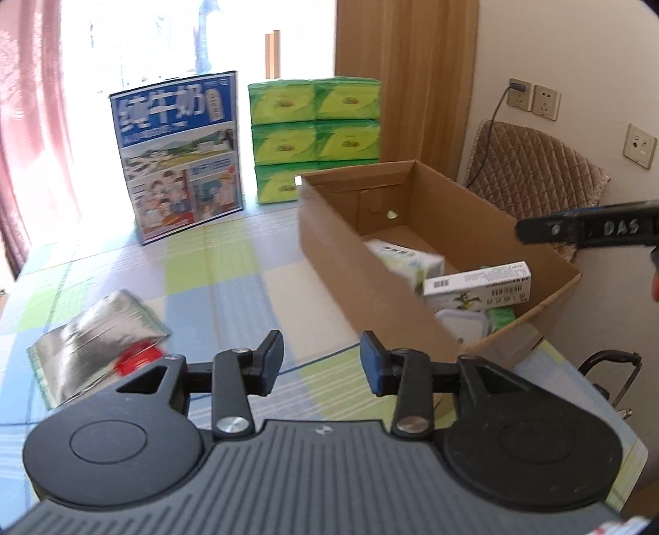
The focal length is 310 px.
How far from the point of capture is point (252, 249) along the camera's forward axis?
495mm

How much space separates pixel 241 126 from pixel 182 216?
0.207 m

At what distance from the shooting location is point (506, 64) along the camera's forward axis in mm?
634

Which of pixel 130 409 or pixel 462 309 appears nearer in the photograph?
pixel 130 409

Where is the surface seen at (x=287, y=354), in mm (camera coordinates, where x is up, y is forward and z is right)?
(-105, 336, -40)

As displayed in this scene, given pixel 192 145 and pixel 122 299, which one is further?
pixel 192 145

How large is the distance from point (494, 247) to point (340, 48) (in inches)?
20.67

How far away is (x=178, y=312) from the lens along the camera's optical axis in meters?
0.376

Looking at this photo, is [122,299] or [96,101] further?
[96,101]

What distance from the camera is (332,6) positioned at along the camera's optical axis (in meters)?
0.495

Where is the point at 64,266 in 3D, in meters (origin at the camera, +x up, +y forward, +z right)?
(-0.009, 0.432, -0.495)

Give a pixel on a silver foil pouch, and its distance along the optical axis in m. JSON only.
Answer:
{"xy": [95, 338], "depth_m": 0.272}

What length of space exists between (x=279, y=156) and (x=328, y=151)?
9.8 centimetres

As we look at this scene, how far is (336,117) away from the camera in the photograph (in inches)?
21.73

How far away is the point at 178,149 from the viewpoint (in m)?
0.452

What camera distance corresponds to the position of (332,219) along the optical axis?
1.105 feet

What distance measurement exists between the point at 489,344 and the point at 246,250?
397 millimetres

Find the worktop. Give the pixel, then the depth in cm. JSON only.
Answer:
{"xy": [231, 288], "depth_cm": 41.9}

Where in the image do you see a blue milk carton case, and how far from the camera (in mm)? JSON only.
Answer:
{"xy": [181, 157], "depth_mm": 463}

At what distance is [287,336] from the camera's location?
35.7cm
